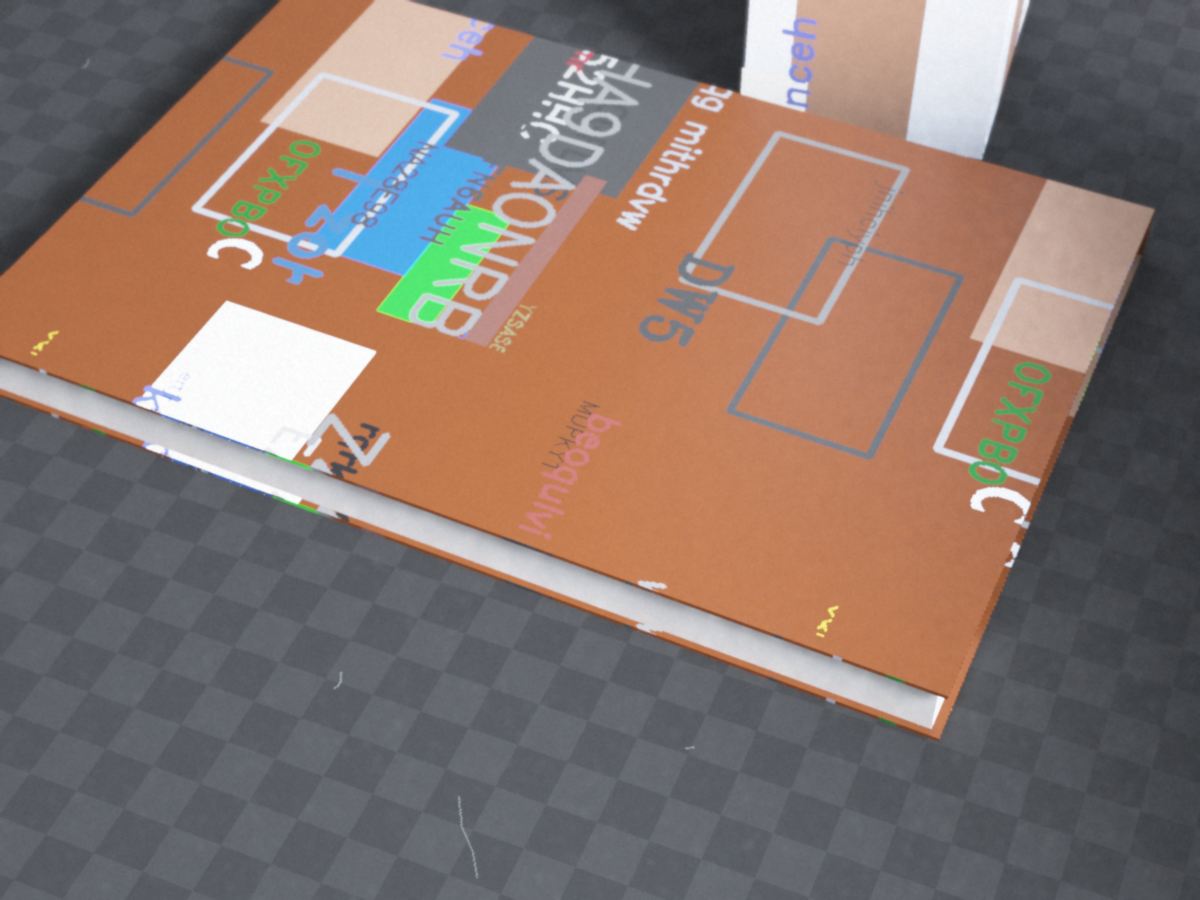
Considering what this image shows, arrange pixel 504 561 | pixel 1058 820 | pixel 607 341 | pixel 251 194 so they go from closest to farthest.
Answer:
pixel 1058 820, pixel 504 561, pixel 607 341, pixel 251 194

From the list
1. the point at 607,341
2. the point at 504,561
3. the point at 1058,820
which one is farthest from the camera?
the point at 607,341

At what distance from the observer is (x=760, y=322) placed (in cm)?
43.0

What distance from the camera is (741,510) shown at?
0.392 metres

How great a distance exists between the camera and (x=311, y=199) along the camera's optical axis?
45.7 centimetres

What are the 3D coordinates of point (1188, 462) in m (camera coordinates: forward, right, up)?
(0.422, 0.125, -0.003)

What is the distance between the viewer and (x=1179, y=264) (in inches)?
18.33

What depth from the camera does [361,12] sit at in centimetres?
50.9

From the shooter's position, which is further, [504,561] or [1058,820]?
[504,561]

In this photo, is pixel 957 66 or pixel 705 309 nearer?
pixel 705 309

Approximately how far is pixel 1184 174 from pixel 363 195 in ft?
0.658

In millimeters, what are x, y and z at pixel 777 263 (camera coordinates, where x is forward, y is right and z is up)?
(443, 40, 42)

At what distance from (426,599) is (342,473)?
1.20 inches

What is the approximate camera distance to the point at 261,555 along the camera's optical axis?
1.318ft

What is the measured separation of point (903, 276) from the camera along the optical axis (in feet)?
1.445

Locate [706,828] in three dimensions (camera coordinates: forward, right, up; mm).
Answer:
(358, 19, -68)

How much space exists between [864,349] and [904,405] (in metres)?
0.018

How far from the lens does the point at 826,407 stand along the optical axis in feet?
1.352

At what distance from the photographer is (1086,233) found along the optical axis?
451 mm

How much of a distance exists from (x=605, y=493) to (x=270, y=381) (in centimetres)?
7.7

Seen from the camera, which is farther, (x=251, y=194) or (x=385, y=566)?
(x=251, y=194)

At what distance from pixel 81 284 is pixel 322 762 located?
0.434 ft

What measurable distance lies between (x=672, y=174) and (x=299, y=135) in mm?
90
